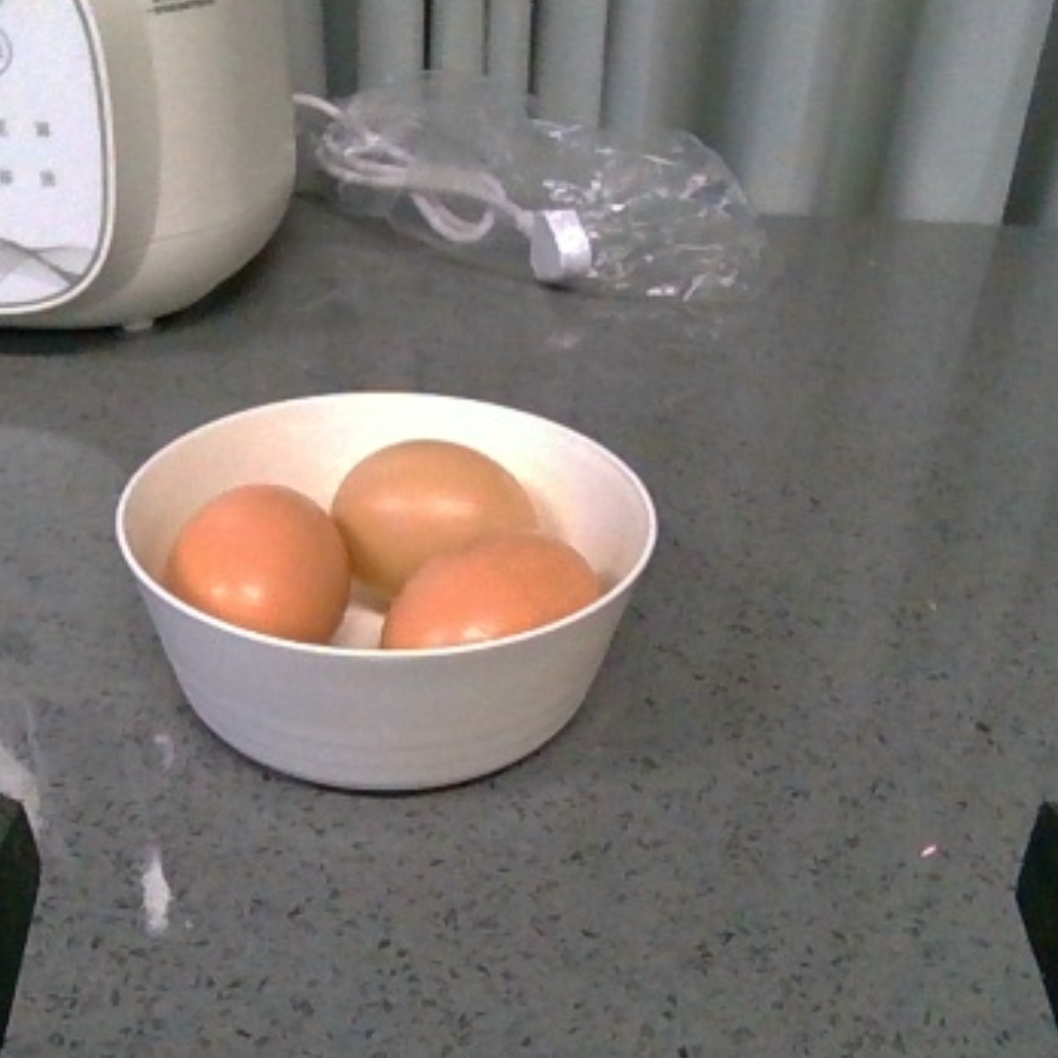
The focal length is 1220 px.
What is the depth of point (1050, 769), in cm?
27.0
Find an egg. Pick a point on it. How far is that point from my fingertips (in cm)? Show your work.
Where the fingertips would meet: at (504, 833), depth ~ 10.0 cm
Egg: at (260, 559), depth ~ 26.5 cm
Ahead = object depth - fingertip depth = 26.5 - 10.0 = 16.5 cm
Right of the fingertips ~ -4.0 cm
Down from the fingertips ~ -2.3 cm
Distance = sqrt(ahead**2 + right**2 + down**2) = sqrt(16.5**2 + (-4.0)**2 + (-2.3)**2) = 17.1 cm
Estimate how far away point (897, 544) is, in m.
0.357
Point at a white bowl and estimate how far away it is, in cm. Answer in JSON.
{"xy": [355, 714], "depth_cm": 23.4}
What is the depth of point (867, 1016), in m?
0.211
